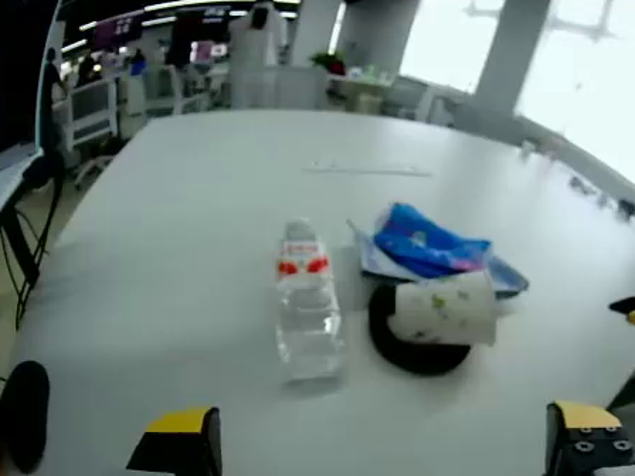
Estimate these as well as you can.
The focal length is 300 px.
Question: Who is nearer to the camera, the surface at column 586, row 292 or the surface at column 530, row 353?
Answer: Should be the surface at column 530, row 353.

Question: Which of the surface at column 386, row 466 or the surface at column 277, row 393 is the shorter distance from the camera?
Answer: That would be the surface at column 386, row 466.

Question: Distance, the surface at column 530, row 353 to the surface at column 518, row 101? Give it in mm.
Answer: About 3068 mm.

Question: is the surface at column 482, row 89 nearer to camera compared to the surface at column 518, row 101
Answer: No.

Question: Give me the range from the camera to the surface at column 493, row 129. Give it in mm.
Answer: Estimated at 2604 mm.

